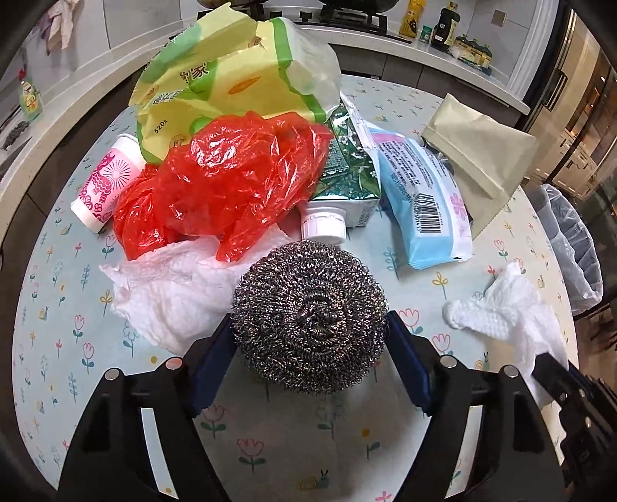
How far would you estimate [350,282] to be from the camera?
104 millimetres

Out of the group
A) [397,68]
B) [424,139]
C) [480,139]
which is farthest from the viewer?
[397,68]

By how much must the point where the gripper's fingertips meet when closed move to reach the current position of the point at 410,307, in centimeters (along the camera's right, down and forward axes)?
(6.7, 0.3, 1.4)

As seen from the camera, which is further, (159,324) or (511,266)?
(511,266)

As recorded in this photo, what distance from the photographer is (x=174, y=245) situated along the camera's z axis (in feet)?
0.412

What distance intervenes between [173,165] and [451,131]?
8.51 inches

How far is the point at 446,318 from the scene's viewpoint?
142mm

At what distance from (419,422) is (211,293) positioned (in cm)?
14.7

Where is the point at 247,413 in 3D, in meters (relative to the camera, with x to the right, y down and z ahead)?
(-0.035, 0.091, 0.108)

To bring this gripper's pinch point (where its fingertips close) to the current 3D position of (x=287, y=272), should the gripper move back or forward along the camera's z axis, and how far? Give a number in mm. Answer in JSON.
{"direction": "back", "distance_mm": 27}

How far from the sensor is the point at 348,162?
15.3 centimetres

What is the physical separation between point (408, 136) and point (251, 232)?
239 millimetres

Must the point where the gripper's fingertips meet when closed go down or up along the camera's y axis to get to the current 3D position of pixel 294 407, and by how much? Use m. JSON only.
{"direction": "down", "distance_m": 0.053}

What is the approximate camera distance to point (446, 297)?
0.490ft

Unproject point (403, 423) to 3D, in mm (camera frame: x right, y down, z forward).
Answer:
(56, 104, 107)

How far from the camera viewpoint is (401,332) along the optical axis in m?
0.093

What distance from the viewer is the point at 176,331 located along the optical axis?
107 mm

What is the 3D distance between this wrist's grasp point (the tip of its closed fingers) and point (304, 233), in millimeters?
47

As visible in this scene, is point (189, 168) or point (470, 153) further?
point (470, 153)

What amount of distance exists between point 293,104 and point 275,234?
9.0 cm

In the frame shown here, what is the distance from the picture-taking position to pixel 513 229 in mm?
192

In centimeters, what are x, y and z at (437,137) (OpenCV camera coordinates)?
(11.8, -10.4, 17.7)

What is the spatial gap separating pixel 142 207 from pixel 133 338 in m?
0.087

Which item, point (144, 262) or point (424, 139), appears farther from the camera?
point (424, 139)

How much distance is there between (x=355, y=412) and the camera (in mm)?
111

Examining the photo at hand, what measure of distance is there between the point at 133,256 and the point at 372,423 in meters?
0.177

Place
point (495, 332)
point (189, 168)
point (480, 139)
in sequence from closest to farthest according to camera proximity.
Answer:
1. point (189, 168)
2. point (495, 332)
3. point (480, 139)
